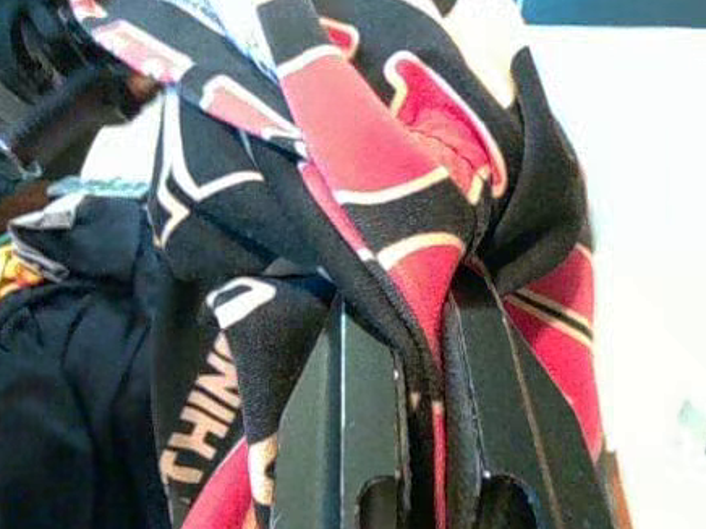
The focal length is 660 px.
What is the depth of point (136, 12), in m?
0.144
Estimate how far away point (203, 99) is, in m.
0.116
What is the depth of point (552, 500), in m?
0.064
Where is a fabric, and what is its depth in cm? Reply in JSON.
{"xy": [381, 154], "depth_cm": 8.9}
